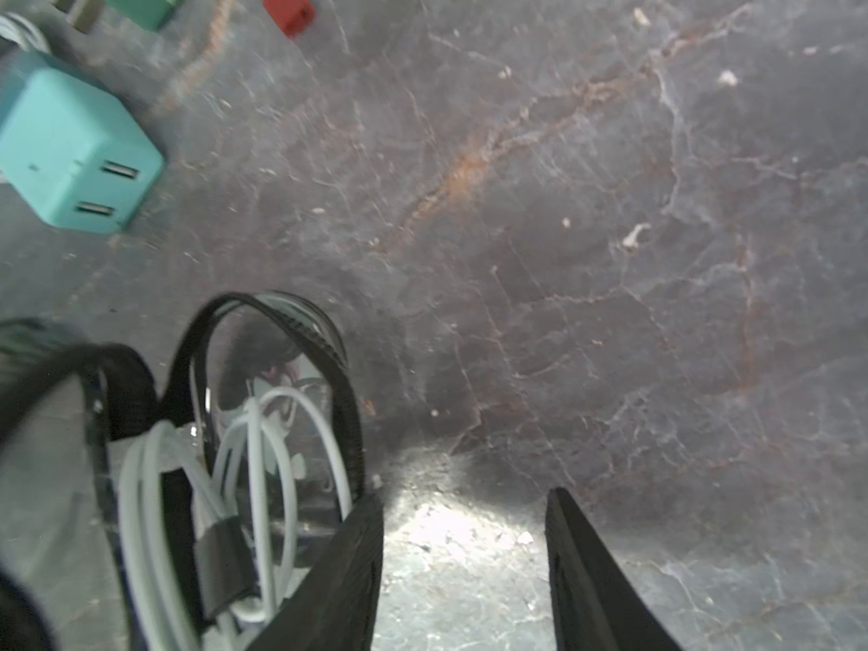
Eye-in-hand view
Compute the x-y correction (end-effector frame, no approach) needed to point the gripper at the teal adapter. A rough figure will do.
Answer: Left 137 mm, then up 83 mm
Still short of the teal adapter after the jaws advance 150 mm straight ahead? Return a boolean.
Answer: False
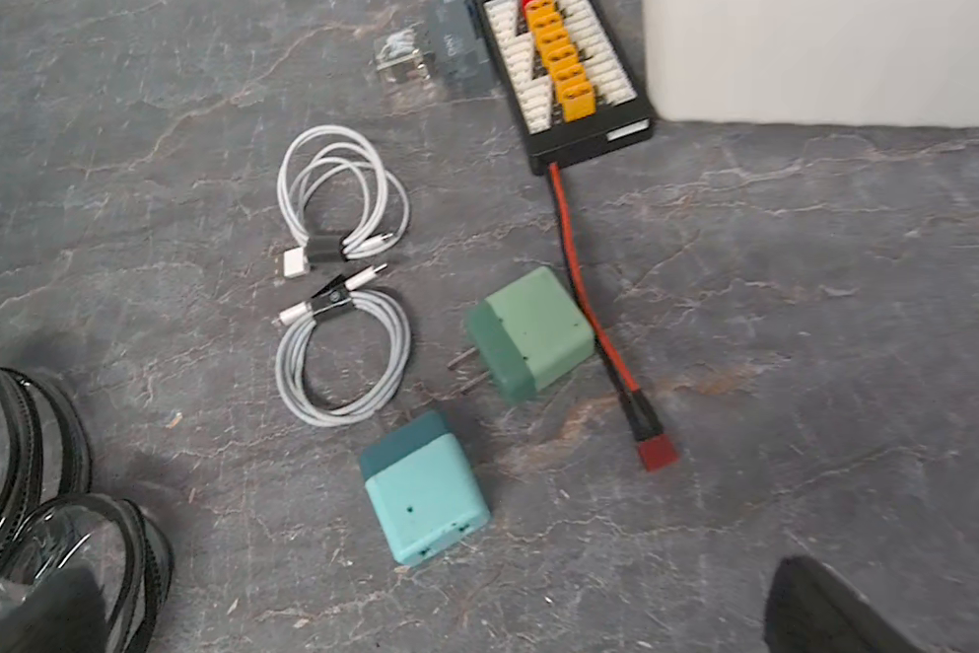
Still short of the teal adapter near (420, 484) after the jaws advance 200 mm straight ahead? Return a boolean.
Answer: False
